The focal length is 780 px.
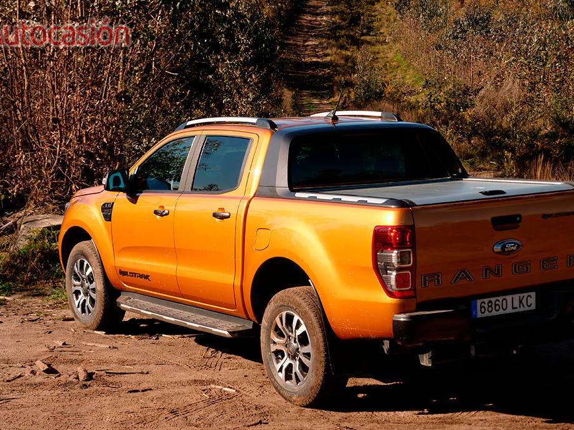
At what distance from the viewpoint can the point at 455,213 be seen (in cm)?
456

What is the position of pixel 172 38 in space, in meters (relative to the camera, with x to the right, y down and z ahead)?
(-1.88, -2.91, 12.87)

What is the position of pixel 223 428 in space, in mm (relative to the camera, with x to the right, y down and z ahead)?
(-391, 1316, 4773)

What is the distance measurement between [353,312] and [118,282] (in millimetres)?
3161

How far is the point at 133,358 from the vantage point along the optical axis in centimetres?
652

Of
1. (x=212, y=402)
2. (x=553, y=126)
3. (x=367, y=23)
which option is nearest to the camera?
(x=212, y=402)

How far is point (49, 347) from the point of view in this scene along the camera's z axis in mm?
6935

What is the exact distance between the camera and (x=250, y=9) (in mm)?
34114

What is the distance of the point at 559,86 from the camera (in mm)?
20769

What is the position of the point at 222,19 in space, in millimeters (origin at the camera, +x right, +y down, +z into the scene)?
(-1094, -3334, 13300)

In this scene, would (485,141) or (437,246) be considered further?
(485,141)

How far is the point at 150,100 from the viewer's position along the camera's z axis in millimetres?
12716

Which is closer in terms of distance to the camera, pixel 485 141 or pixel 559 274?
pixel 559 274

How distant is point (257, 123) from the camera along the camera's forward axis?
19.5 feet

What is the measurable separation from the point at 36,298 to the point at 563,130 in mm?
11937

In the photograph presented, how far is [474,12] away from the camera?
1771 inches

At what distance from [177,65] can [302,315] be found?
9.27m

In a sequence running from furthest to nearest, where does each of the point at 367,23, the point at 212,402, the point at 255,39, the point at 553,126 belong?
the point at 367,23, the point at 255,39, the point at 553,126, the point at 212,402

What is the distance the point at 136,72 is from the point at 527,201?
8.61 meters

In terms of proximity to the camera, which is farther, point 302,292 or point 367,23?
point 367,23

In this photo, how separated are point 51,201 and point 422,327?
9016mm

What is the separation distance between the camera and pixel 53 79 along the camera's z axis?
11699 millimetres

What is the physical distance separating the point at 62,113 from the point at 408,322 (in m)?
8.65
